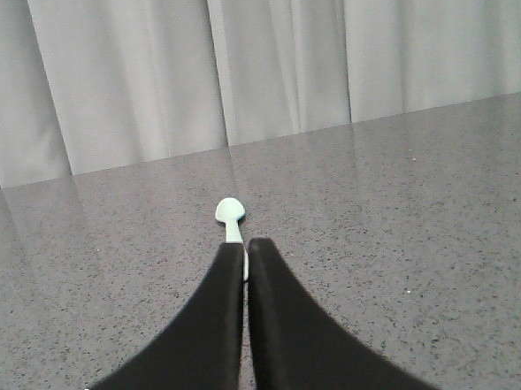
From the end effector fingertips to the spoon at column 229, row 211 it is 0.356 m.
